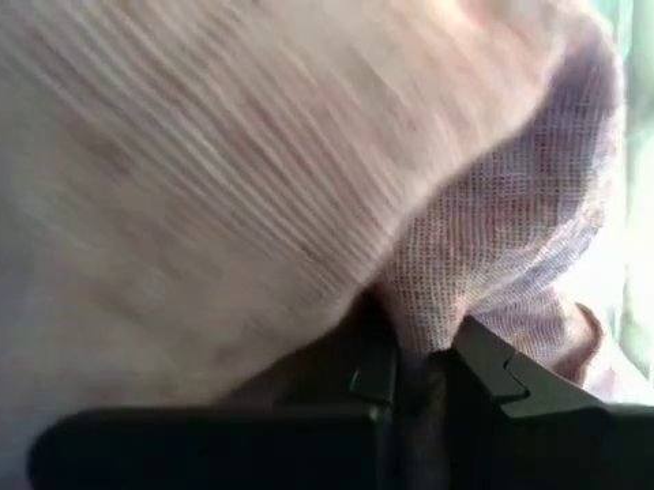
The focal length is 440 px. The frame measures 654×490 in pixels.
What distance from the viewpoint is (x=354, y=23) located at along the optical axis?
66 millimetres

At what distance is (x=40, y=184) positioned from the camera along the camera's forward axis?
6.4cm

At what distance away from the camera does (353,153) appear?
0.220 ft

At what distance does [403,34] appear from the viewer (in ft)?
0.223

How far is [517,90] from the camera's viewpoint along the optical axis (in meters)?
0.076

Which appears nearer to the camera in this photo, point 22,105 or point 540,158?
point 22,105

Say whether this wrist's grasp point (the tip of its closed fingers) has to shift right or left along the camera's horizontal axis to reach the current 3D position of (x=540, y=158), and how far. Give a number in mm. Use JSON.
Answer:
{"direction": "right", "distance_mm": 22}

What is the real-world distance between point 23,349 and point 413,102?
67 millimetres

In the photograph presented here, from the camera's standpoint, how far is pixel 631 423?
0.106ft

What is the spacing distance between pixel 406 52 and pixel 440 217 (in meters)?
0.028

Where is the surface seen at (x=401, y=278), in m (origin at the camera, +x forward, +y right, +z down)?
(0.075, 0.013, 0.006)

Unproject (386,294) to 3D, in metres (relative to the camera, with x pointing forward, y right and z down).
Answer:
(0.076, 0.010, 0.009)

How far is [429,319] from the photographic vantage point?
74 millimetres

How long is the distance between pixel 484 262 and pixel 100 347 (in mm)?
64

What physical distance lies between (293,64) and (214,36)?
0.011 meters

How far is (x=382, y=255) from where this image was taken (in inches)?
2.91

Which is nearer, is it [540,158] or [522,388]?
[522,388]

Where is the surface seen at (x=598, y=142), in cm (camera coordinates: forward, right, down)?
(8.1, 5.3, -2.0)

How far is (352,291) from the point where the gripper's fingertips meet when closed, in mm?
38

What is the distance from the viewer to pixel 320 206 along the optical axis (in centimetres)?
6.8

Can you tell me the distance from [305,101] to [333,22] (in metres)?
0.013

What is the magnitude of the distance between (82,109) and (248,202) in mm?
24

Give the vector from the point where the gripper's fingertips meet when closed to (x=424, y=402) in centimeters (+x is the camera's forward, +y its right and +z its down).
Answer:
(-3.0, -0.2, 1.0)
